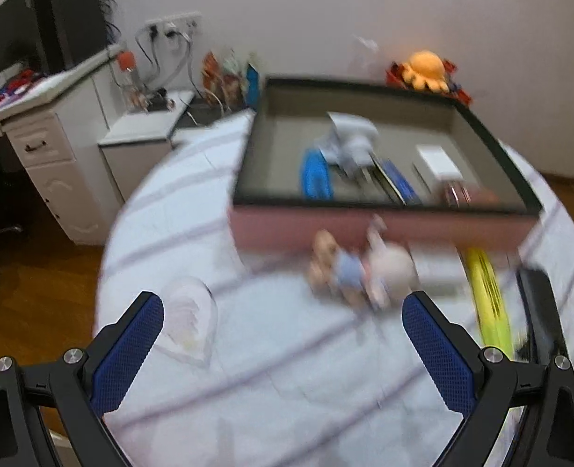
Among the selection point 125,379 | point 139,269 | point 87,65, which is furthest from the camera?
point 87,65

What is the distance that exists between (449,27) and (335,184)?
119.5 centimetres

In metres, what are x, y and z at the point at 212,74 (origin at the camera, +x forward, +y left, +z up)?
(0.972, 0.291, 0.615)

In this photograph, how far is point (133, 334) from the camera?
0.274ft

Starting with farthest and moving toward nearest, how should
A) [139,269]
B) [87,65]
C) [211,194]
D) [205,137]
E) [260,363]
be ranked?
[87,65]
[205,137]
[211,194]
[139,269]
[260,363]

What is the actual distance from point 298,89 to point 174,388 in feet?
1.18

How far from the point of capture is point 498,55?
0.90m

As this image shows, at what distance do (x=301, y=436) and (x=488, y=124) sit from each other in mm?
1671

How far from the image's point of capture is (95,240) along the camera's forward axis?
1.08 metres

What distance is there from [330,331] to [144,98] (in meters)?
1.17

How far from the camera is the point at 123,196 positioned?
1.09 m

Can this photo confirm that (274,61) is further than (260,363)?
Yes

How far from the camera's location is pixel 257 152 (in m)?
0.29

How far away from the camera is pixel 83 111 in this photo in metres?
0.76

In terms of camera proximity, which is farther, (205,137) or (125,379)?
(205,137)

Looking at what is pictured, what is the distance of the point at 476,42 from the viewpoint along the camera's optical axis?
34.65 inches

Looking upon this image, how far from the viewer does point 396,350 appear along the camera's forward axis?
17.8cm

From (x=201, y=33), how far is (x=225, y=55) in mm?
144

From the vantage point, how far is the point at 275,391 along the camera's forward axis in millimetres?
161

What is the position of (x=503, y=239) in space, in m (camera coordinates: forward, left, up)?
(0.210, -0.198, -0.010)

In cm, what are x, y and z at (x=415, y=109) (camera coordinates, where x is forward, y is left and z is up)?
(35.3, -18.5, 17.2)

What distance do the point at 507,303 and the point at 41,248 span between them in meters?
1.71

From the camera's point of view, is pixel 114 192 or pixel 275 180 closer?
pixel 275 180
